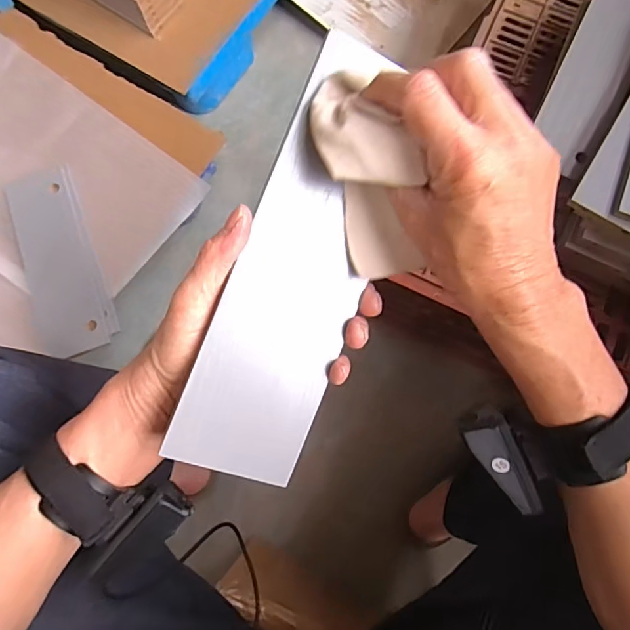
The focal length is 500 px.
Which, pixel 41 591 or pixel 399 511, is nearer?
pixel 41 591

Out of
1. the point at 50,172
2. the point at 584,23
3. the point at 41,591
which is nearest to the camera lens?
the point at 41,591

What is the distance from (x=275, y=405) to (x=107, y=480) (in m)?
0.114

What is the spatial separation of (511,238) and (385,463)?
611 millimetres

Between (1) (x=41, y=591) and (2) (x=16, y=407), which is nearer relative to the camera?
(1) (x=41, y=591)

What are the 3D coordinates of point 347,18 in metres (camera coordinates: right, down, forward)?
(0.058, -0.527, 0.886)

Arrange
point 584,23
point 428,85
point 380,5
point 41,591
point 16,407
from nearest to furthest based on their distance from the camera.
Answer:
point 428,85 → point 41,591 → point 16,407 → point 584,23 → point 380,5

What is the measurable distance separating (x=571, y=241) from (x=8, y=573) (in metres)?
0.567

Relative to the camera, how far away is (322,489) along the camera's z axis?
0.760 metres

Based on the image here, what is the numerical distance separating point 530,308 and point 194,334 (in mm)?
189

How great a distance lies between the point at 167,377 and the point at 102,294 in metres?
0.424

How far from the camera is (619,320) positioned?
0.573m

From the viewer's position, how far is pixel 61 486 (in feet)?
1.009

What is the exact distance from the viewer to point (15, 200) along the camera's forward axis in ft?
2.359

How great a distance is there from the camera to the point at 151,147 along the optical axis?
74.1cm

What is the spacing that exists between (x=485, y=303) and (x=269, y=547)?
0.573 meters

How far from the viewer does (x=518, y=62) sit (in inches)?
25.45

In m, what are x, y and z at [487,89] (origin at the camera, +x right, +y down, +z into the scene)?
(0.083, -0.108, 0.235)

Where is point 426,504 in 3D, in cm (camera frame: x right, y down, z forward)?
(16.3, 27.6, 72.8)

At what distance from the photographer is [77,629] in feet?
1.210

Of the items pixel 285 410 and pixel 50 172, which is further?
pixel 50 172

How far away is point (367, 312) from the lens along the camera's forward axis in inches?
12.58

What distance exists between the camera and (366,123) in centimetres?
26.2
